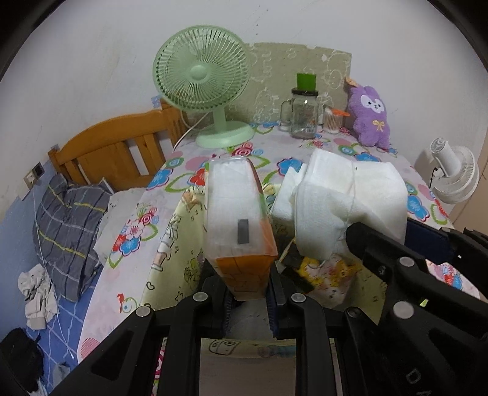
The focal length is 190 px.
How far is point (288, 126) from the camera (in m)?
0.535
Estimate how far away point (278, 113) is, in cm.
55.8
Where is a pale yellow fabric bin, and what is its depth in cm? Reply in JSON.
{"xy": [171, 244], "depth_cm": 15.3}
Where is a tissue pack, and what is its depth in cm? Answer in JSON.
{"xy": [238, 213], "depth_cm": 6.8}
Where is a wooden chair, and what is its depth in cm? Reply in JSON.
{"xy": [122, 152], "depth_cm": 64.4}
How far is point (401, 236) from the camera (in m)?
0.081
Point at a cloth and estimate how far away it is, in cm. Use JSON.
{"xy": [351, 207], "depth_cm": 9.0}
